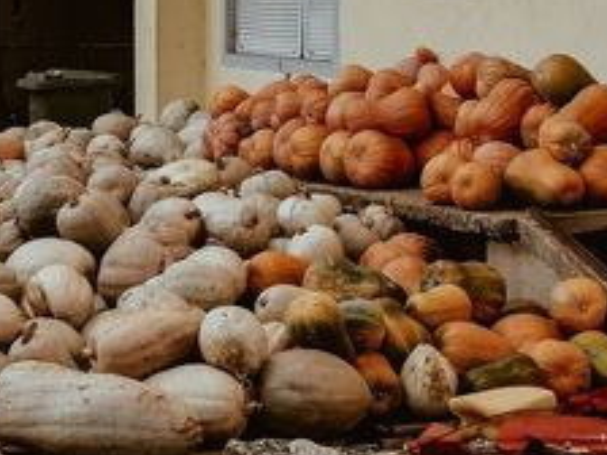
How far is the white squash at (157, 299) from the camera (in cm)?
878.1
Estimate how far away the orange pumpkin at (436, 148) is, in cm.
1104.3
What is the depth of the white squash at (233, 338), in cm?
818.8
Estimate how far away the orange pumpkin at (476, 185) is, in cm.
1011.7
